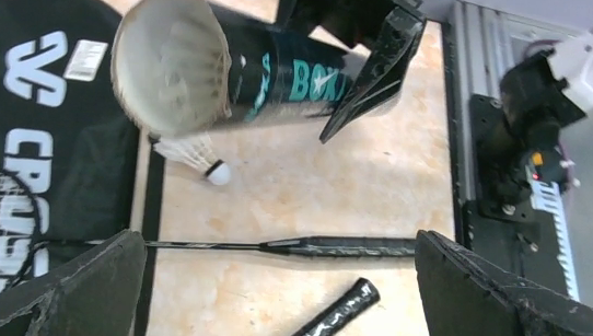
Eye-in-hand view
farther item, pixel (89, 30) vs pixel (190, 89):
pixel (89, 30)
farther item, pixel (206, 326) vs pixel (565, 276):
pixel (565, 276)
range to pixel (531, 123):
53 centimeters
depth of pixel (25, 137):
51 centimeters
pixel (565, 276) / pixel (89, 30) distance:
66 centimeters
